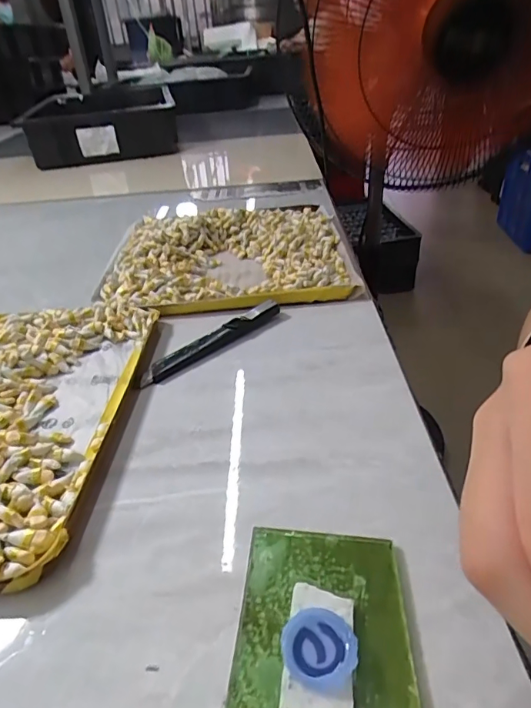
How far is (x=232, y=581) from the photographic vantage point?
0.676 feet

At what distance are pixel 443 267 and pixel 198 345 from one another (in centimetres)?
165.7

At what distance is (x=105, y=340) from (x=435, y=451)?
25.5 centimetres

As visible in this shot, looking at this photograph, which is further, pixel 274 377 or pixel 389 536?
pixel 274 377

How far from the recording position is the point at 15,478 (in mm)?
255

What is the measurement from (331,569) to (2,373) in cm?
25.7

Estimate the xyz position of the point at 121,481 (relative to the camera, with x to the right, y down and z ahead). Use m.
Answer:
(-0.079, 0.070, 0.259)

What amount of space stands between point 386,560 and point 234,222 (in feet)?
1.321

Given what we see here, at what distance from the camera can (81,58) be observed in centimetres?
119.7

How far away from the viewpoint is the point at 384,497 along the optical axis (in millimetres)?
236

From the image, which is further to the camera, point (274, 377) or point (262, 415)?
point (274, 377)

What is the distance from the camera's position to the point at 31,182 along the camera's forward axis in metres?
0.902

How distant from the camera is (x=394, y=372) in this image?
1.040 feet

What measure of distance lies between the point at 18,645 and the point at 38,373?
19.1 centimetres

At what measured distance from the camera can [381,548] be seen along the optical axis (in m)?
0.209

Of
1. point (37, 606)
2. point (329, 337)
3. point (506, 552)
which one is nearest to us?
point (506, 552)

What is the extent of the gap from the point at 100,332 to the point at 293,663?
0.281m

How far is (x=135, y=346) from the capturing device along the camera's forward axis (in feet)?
1.184

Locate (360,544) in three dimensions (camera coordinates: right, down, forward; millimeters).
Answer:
(43, 86, 211)

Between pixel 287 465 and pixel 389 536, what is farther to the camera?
pixel 287 465

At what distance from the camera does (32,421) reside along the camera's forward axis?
29.8 cm

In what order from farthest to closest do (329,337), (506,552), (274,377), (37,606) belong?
(329,337) > (274,377) > (37,606) > (506,552)

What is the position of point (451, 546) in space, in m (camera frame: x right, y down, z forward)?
(0.083, 0.086, 0.211)
